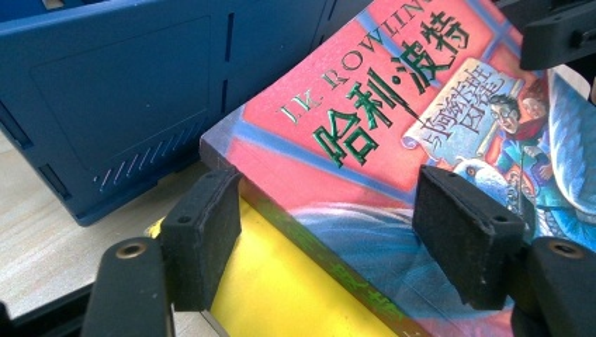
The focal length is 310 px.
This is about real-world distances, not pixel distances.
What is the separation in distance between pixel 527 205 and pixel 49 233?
20.8cm

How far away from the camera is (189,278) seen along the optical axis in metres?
0.068

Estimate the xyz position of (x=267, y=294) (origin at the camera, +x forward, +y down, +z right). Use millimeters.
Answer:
(94, 39, -9)

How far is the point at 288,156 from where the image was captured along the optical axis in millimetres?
93

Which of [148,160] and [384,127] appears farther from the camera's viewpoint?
[148,160]

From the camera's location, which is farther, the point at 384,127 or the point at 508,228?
the point at 384,127

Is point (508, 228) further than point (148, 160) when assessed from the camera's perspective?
No

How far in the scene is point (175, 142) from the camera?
0.157 m

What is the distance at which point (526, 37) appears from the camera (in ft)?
0.475

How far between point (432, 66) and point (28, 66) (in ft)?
0.506

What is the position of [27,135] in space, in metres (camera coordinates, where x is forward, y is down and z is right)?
(0.094, -0.010, -0.084)

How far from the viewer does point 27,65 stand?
3.20 inches

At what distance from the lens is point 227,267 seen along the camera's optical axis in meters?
0.086

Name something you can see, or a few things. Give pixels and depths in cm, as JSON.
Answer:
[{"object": "red book", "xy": [380, 141], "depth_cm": 12.3}, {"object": "yellow book", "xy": [281, 288], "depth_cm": 9.7}]

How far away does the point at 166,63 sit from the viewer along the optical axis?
0.118 metres

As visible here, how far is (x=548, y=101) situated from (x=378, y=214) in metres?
0.138

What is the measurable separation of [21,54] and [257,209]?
7.5cm

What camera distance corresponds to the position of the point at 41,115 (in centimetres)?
9.4
